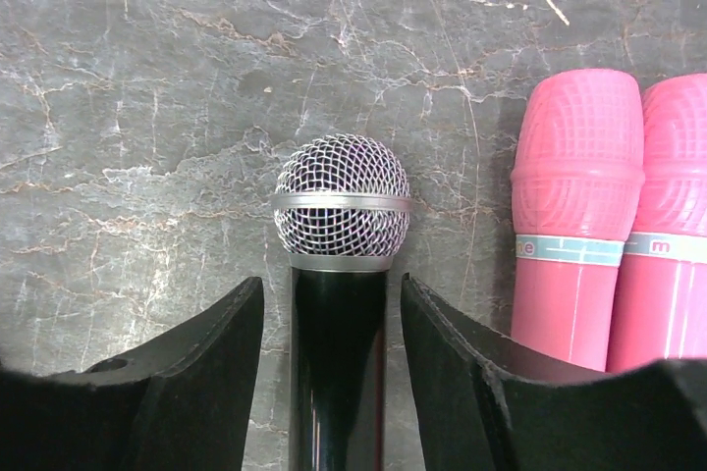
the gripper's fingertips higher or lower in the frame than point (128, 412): Higher
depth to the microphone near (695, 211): 14 centimetres
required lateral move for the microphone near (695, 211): Right
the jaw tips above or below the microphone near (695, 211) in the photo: Below
